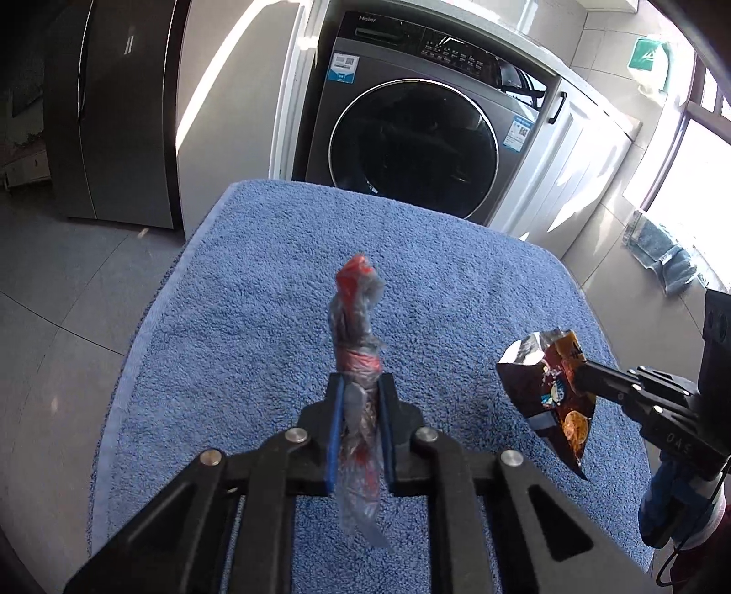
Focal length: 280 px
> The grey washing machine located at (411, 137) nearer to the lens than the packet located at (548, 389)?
no
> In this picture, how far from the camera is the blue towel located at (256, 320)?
approximately 207 mm
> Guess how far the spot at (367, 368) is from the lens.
approximately 120 mm
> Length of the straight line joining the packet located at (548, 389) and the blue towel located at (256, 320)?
approximately 215 mm
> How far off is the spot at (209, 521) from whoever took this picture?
approximately 45 mm
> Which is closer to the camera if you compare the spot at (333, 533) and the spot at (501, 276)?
the spot at (333, 533)
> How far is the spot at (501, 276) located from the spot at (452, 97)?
approximately 535 mm
